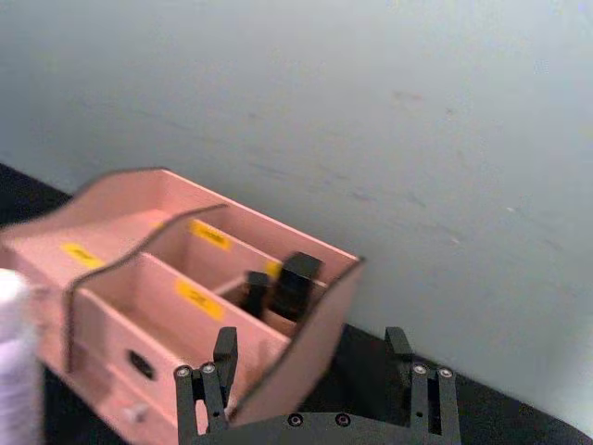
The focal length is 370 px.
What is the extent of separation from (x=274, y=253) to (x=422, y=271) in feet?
0.59

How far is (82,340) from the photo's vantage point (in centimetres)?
29.1

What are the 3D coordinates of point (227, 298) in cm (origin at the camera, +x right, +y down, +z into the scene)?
(-5.7, 6.5, 31.2)

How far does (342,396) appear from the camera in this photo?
0.36m

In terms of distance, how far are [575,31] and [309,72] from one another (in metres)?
0.25

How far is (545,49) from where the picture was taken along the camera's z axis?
0.33 metres

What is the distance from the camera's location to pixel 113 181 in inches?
15.64

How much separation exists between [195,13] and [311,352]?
42.9cm

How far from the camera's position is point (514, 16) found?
0.33 m

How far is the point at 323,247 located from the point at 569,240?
9.72 inches

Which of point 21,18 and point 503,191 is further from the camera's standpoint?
point 21,18

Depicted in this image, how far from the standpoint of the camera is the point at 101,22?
0.52 meters

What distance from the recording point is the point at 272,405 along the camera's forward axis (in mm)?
263

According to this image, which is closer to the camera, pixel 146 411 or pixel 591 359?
pixel 146 411

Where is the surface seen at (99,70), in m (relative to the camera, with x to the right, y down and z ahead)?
(-0.295, -0.230, 0.547)

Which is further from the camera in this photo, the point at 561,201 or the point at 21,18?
the point at 21,18

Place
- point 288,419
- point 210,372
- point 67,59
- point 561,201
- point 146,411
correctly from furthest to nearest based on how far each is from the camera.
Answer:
1. point 67,59
2. point 561,201
3. point 146,411
4. point 210,372
5. point 288,419

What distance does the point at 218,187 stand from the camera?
20.28 inches

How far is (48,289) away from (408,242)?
365mm

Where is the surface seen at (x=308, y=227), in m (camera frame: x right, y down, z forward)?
(0.018, 0.006, 0.475)

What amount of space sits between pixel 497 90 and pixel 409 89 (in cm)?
8.3

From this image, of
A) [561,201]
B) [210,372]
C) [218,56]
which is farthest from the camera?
[218,56]

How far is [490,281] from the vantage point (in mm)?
402
